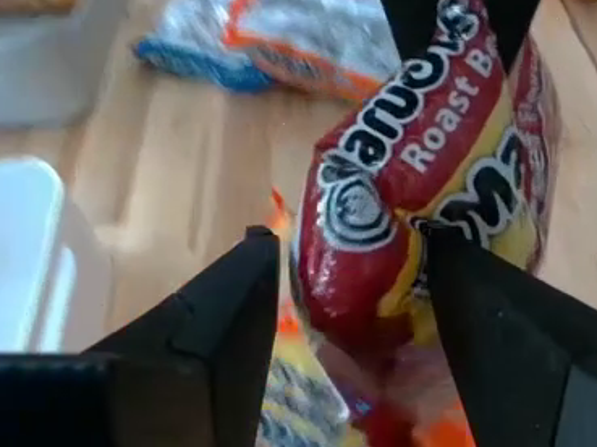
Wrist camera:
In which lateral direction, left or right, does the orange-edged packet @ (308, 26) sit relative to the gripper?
It's left for the orange-edged packet @ (308, 26).
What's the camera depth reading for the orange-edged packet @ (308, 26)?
Its depth is about 34.8 cm.
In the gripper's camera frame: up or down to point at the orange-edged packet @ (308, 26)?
Move up in the image.
